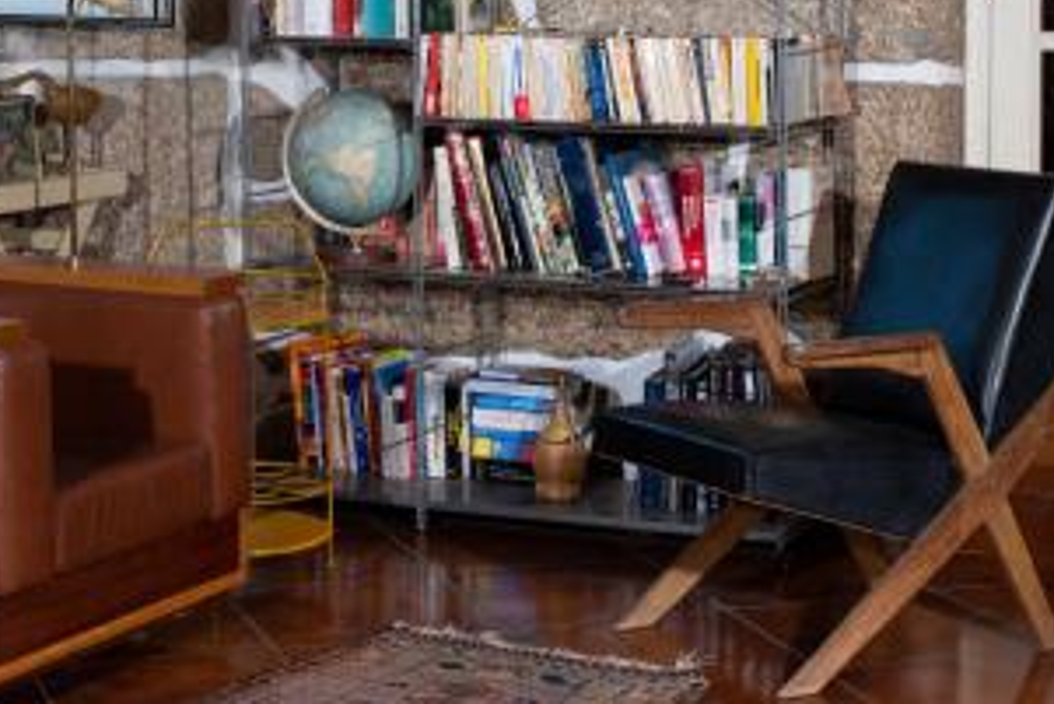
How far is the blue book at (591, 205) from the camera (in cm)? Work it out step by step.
Opposite edges: (574, 136), (601, 272)
Real span ~ 32.6 cm
Span in the image = sqrt((601 - 574)**2 + (272 - 136)**2) = 139 px
Focal length ~ 2660 px
Depth = focal length * real span / span in the image = 2660 * 32.6 / 139 = 623.9 cm
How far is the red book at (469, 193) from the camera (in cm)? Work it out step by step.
Opposite edges: (455, 132), (486, 270)
Real span ~ 33.7 cm
Span in the image = sqrt((486 - 455)**2 + (270 - 132)**2) = 141 px
Depth = focal length * real span / span in the image = 2660 * 33.7 / 141 = 635.8 cm
